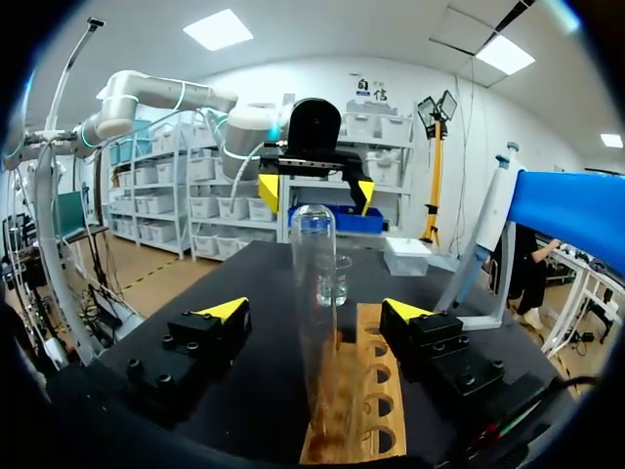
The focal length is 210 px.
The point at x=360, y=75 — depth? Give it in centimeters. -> around 192.4 centimeters
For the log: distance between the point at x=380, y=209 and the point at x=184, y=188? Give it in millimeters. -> around 2508 millimeters
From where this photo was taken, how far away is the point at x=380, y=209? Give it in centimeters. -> around 227.6 centimeters
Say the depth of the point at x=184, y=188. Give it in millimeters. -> around 2298 millimeters
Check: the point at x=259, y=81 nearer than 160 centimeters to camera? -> no
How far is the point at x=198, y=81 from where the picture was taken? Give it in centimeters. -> around 218.5 centimeters
